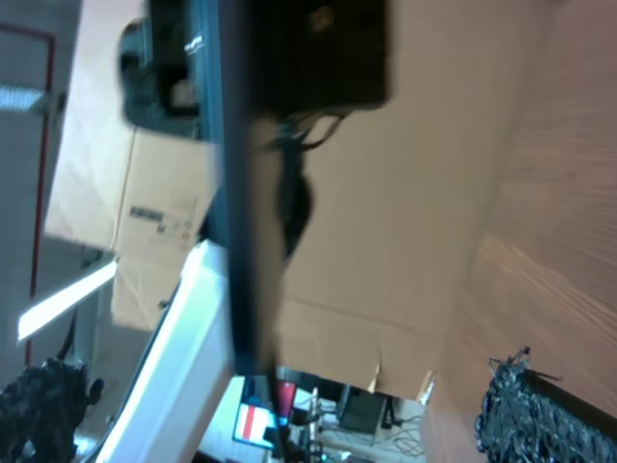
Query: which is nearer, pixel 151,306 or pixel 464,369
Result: pixel 464,369
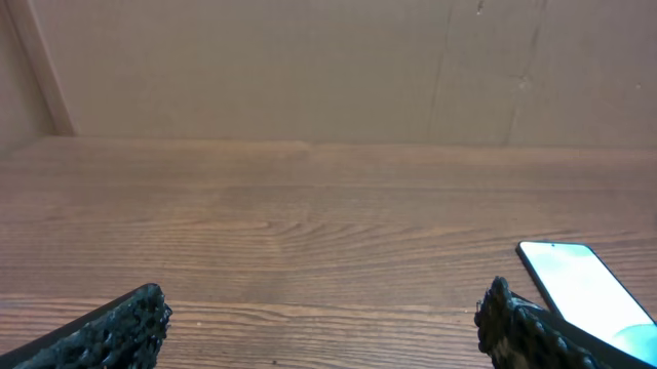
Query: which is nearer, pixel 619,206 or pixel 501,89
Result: pixel 619,206
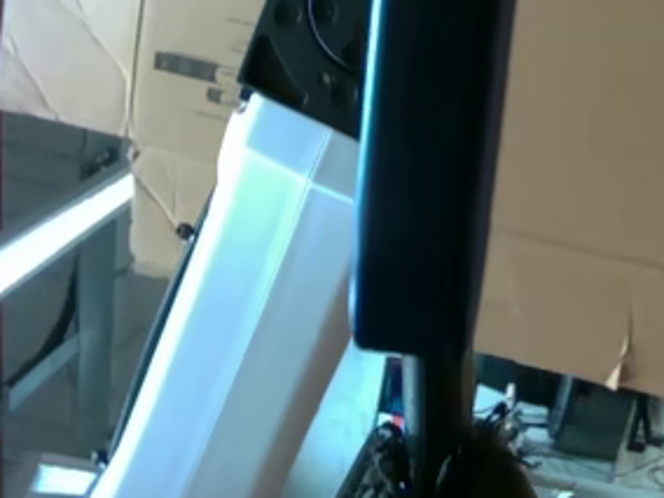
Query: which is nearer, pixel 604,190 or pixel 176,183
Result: pixel 604,190
